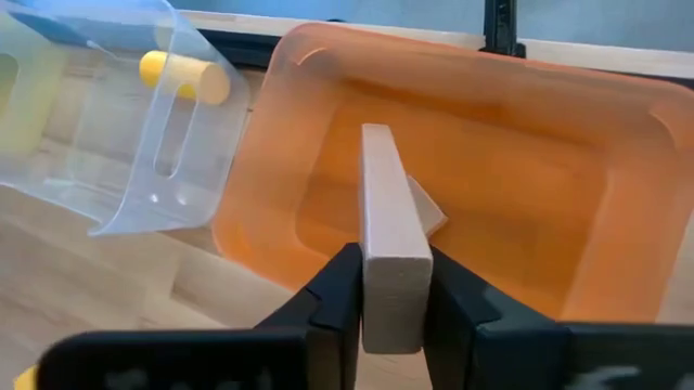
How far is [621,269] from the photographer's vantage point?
0.170m

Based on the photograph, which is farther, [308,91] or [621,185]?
[308,91]

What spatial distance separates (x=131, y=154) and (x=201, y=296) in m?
0.142

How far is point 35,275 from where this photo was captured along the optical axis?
1.046ft

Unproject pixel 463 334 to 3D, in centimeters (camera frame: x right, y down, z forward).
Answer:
(2.0, 2.5, 6.3)

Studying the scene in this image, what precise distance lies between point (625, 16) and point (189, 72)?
0.256 metres

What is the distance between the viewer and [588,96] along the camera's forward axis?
0.505ft

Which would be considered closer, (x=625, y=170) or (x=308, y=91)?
(x=625, y=170)

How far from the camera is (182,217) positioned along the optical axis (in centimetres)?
24.3

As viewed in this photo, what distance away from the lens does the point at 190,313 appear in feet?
0.849

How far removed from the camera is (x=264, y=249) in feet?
0.690

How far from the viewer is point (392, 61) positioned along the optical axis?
192 mm

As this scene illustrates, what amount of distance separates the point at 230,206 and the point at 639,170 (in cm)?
20.5

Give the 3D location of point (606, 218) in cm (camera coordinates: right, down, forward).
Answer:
(13.1, 1.2, 18.1)

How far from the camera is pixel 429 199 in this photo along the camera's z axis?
0.692ft

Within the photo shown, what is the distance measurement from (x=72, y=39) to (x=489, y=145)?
14.93 inches

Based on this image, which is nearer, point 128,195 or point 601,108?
point 601,108

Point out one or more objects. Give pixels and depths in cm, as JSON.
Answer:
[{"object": "tan wooden bar", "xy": [386, 234], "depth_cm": 8.6}]
